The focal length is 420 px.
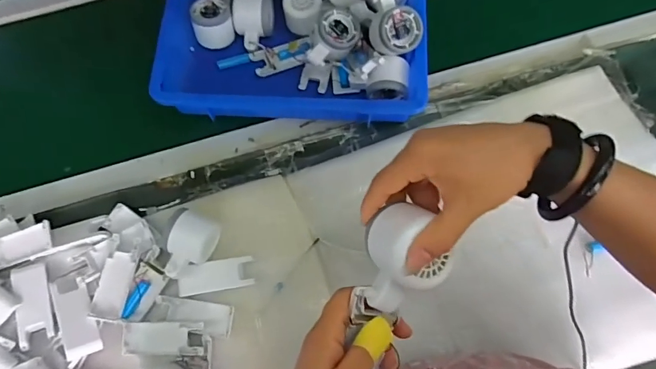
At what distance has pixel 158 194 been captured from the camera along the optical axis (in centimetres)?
58.0

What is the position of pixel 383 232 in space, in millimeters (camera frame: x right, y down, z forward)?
(41, 36, 309)

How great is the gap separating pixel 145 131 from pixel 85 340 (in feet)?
1.940

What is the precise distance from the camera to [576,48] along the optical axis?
0.623 m

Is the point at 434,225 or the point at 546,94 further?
the point at 546,94

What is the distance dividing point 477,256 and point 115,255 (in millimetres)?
468

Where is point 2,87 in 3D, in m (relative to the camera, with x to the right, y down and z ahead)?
(-0.622, -0.185, 0.798)

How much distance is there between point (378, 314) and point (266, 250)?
0.249 metres

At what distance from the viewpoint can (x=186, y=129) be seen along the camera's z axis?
39.98 inches

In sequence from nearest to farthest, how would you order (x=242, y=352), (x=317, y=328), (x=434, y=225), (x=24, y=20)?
(x=434, y=225)
(x=317, y=328)
(x=242, y=352)
(x=24, y=20)

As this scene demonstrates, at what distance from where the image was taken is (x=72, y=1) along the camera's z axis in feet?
2.608

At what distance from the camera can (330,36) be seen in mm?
564

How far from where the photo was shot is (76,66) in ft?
2.877

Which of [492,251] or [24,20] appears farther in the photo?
[24,20]

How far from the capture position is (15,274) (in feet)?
1.734

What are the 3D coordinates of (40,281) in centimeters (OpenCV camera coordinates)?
(-36.2, 12.2, 52.6)

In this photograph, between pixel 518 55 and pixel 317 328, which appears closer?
pixel 317 328

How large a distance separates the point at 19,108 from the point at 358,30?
700mm

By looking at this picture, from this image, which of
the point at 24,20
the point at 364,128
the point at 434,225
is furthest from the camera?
the point at 24,20

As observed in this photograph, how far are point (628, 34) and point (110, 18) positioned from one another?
37.88 inches

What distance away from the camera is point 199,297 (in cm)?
52.6

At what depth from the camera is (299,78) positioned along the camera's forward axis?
0.618 metres

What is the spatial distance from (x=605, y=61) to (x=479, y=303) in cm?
40.9
